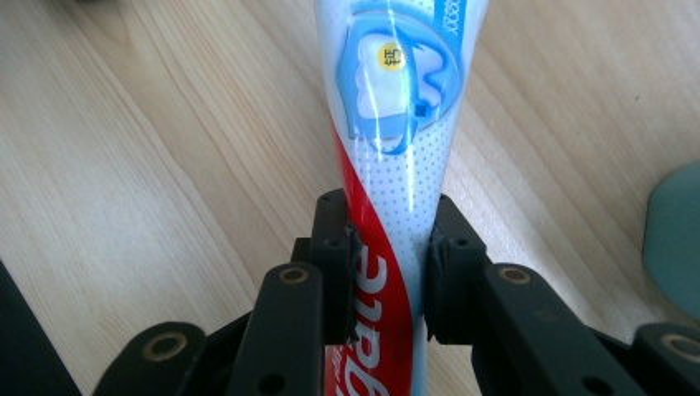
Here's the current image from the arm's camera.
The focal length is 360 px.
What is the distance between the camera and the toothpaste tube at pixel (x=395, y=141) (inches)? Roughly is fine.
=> 3 in
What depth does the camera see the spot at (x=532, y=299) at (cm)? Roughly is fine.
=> 6 cm
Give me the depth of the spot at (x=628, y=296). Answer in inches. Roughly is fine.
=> 6 in
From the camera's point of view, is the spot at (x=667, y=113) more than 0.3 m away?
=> no
